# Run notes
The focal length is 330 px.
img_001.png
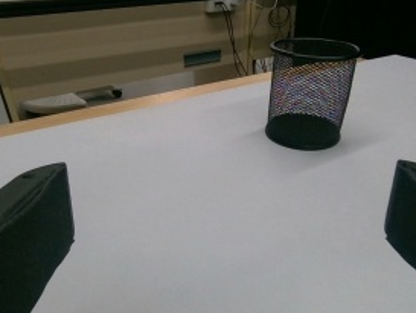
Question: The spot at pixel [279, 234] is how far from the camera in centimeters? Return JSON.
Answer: {"estimate_cm": 24.6}

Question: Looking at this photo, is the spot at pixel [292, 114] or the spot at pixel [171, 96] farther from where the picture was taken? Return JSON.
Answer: {"estimate": "spot at pixel [171, 96]"}

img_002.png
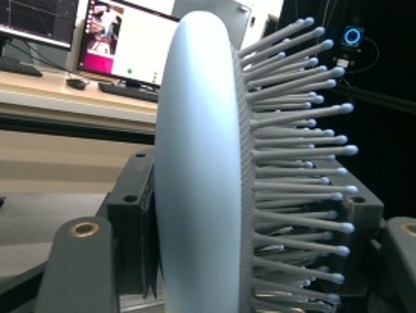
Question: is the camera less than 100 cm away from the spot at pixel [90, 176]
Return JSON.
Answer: {"estimate": false}

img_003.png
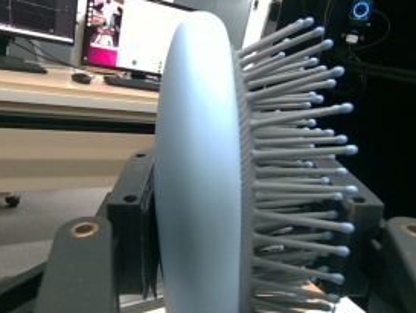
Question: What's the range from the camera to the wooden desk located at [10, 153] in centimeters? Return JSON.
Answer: {"estimate_cm": 116.8}

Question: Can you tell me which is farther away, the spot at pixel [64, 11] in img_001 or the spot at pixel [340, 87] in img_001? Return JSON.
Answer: {"estimate": "spot at pixel [64, 11] in img_001"}

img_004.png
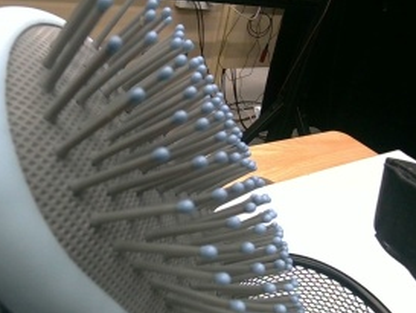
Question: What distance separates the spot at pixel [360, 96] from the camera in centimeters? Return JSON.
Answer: {"estimate_cm": 136.6}

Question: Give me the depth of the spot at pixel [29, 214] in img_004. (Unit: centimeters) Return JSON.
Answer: {"estimate_cm": 3.9}

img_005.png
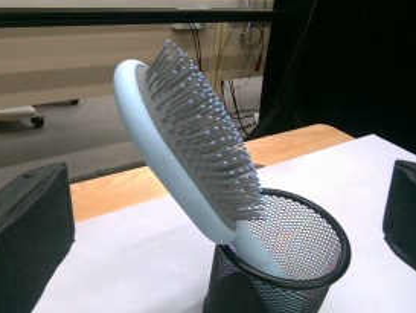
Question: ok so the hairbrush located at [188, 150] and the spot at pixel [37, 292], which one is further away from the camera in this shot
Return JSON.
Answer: {"estimate": "hairbrush located at [188, 150]"}

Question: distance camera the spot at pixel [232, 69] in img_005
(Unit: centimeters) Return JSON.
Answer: {"estimate_cm": 169.0}

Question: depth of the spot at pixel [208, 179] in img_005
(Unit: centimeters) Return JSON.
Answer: {"estimate_cm": 16.2}

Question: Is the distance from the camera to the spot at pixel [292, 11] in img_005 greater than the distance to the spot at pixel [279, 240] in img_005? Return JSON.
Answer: {"estimate": true}

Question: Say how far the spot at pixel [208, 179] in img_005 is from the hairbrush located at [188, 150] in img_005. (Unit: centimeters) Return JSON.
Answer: {"estimate_cm": 1.9}

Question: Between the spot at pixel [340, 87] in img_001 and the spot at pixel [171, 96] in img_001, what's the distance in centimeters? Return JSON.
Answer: {"estimate_cm": 29.6}

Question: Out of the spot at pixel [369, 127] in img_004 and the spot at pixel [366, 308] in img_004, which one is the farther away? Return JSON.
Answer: {"estimate": "spot at pixel [369, 127] in img_004"}

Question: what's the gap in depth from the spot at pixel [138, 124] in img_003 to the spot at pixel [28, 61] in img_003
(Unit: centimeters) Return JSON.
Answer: {"estimate_cm": 44.3}

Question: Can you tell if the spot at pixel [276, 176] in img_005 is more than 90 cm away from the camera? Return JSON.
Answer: {"estimate": false}

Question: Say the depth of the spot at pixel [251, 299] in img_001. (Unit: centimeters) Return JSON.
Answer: {"estimate_cm": 19.7}

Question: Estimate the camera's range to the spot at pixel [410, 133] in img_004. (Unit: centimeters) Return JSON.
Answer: {"estimate_cm": 121.6}

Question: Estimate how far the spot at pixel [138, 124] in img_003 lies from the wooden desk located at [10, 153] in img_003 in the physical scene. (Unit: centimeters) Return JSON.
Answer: {"estimate_cm": 52.3}

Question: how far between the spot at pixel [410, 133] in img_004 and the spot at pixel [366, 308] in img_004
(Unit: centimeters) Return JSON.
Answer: {"estimate_cm": 126.1}

